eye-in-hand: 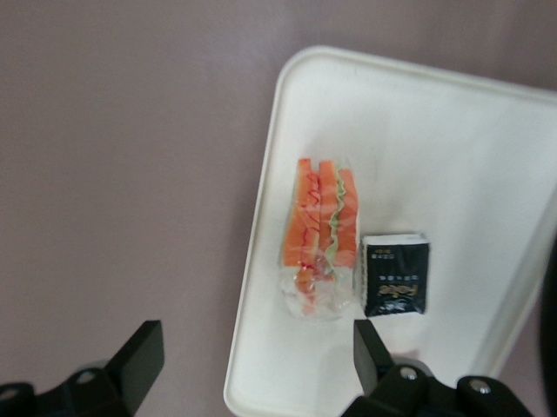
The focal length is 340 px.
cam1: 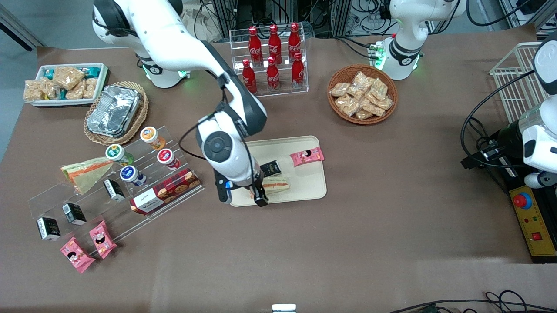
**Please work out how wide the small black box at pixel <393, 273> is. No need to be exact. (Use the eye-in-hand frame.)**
Approximately 0.05 m.

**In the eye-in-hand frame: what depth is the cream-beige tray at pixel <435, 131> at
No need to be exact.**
Approximately 0.27 m.

